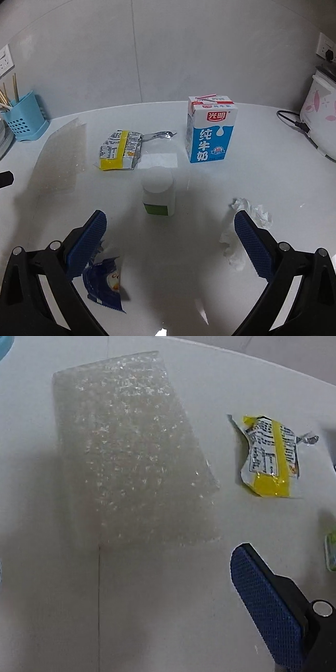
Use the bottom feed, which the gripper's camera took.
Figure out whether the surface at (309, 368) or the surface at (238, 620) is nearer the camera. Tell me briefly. The surface at (238, 620), it seems.
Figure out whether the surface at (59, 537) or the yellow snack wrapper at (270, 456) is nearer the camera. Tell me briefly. The surface at (59, 537), it seems.
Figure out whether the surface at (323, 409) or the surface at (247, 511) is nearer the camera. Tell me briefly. The surface at (247, 511), it seems.
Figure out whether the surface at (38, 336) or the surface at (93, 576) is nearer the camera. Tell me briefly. The surface at (93, 576), it seems.
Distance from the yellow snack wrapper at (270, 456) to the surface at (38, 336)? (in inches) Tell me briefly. I get 11.5 inches.
